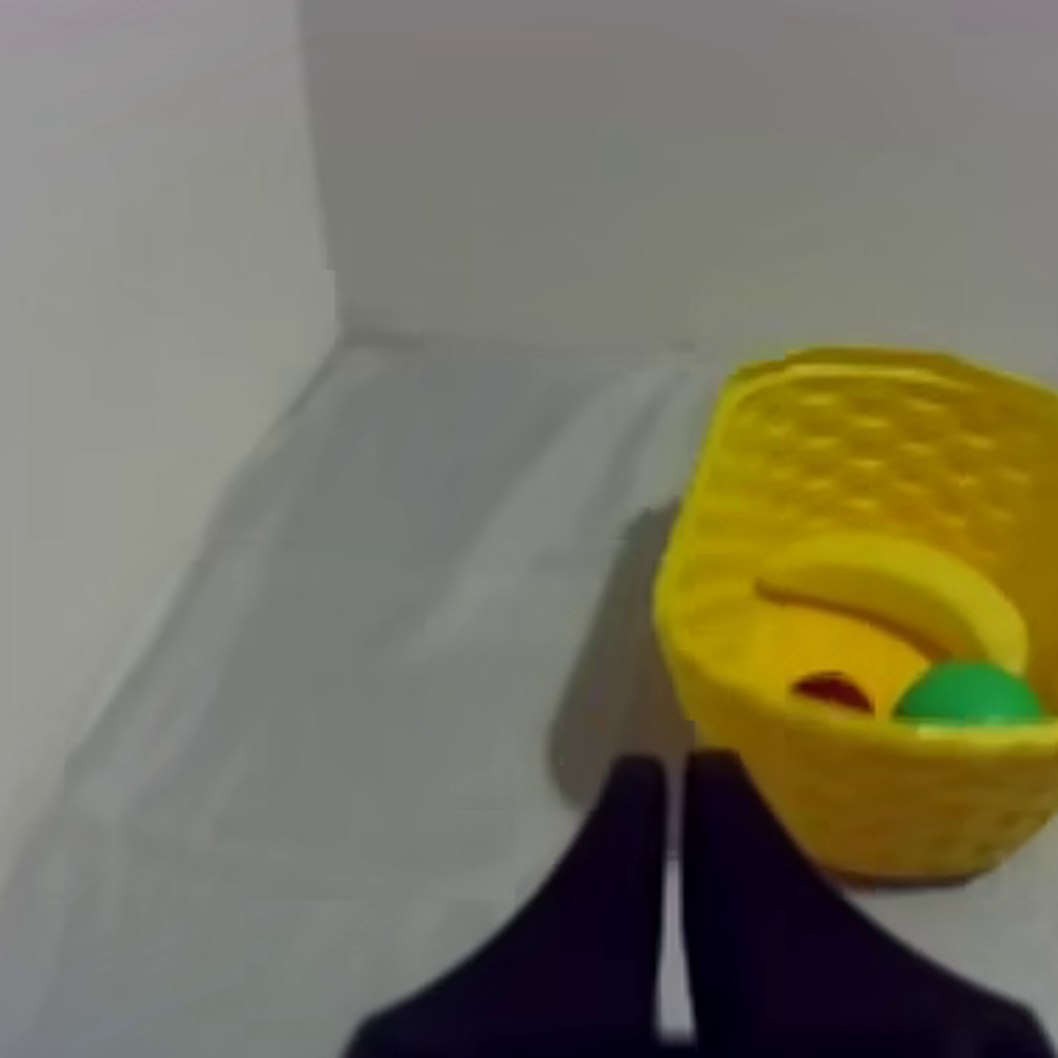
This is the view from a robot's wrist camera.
### How long is the banana at its longest point?
[1] 7.3 inches
[2] 3.1 inches
[3] 2.0 inches
[4] 4.8 inches
4

### Not the length, the width: how wide is the banana?
[1] 14.0 inches
[2] 3.5 inches
[3] 7.0 inches
[4] 1.7 inches
4

### Can you see whether the green fruit at [969, 696] or the yellow basket is farther from the camera?
[1] the yellow basket
[2] the green fruit
1

